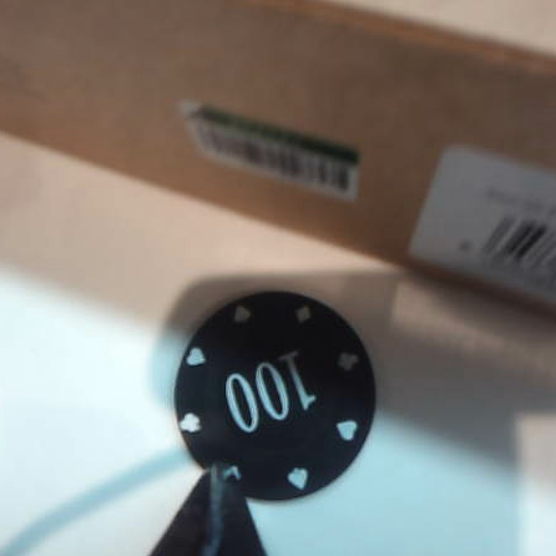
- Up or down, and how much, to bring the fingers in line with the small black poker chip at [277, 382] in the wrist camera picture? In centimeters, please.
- 0.5 centimeters up
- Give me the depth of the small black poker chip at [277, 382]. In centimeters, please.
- 10.8 centimeters
